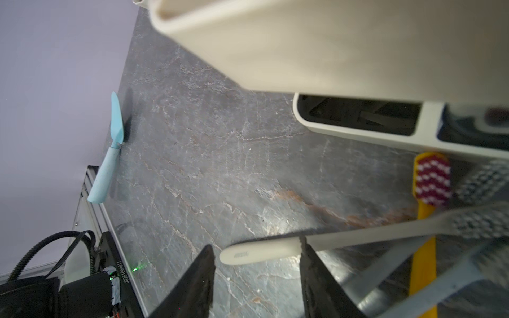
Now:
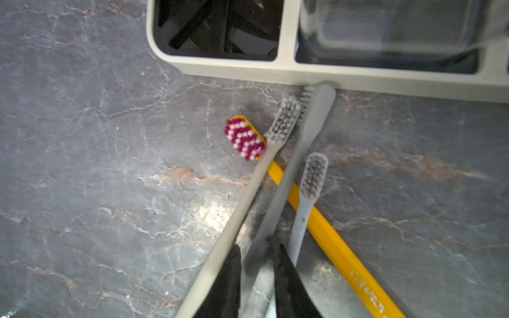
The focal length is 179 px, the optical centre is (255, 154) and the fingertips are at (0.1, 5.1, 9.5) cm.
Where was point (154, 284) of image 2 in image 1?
[250, 278]
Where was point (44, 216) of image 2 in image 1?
[190, 197]
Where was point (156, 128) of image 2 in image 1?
[278, 155]
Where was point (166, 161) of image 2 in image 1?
[281, 182]
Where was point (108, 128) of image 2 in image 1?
[243, 148]
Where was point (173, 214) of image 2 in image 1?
[277, 226]
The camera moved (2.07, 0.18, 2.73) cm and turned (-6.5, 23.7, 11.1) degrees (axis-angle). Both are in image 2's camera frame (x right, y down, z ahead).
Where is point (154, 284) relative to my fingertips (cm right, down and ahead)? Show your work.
Match in image 1: (250, 278)
Lens distortion: small
With the camera's turn undone = (250, 278) rotated by (6.5, -23.7, -11.1) degrees = (198, 263)
Disparity in x = 198 − 154 = 44 px
Pixels from centre = 198 − 255 = -57 px
Depth = (focal length × move right − pixels from centre × move ahead) / disparity = (179 × 2.07 − (-57) × 2.73) / 44 = (370.53 − (-155.61)) / 44 = 526.14 / 44 = 12.0 cm
Right of the camera ≈ -6.8 cm
Down from the camera ≈ 8.2 cm
From the fingertips = (right, down, depth) − fingertips = (-6.8, 8.2, 12.0) − (0.1, 5.1, 9.5) = (-6.9, 3.1, 2.5) cm
Between the fingers? no
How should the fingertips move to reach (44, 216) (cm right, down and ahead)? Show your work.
Match in image 1: (190, 197)
Lens distortion: small
With the camera's turn undone = (190, 197) rotated by (6.5, -23.7, -11.1) degrees = (100, 207)
Disparity in x = 100 − 44 = 56 px
Pixels from centre = 100 − 255 = -155 px
Depth = (focal length × move right − pixels from centre × move ahead) / disparity = (179 × 2.07 − (-155) × 2.73) / 56 = (370.53 − (-423.15)) / 56 = 793.68 / 56 = 14.2 cm
Right of the camera ≈ -16.8 cm
Down from the camera ≈ 4.6 cm
From the fingertips = (right, down, depth) − fingertips = (-16.8, 4.6, 14.2) − (0.1, 5.1, 9.5) = (-16.9, -0.5, 4.7) cm
Between the fingers? no
